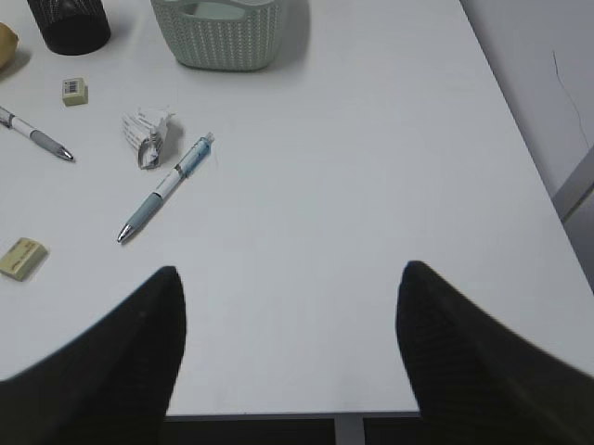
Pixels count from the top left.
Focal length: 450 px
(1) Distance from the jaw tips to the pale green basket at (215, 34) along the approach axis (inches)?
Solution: 16.8 inches
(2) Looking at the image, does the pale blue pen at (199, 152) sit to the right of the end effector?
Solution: No
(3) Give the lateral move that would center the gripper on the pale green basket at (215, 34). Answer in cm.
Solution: Left: 7.6 centimeters
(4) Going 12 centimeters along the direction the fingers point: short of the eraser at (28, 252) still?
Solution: Yes
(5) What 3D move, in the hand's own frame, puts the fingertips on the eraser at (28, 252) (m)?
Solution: Left: 0.211 meters, down: 0.114 meters and forward: 0.227 meters
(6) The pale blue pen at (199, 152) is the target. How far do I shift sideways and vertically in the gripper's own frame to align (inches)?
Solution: Left: 3.5 inches and down: 2.6 inches
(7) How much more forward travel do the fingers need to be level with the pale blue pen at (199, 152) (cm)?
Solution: 33.4 centimeters
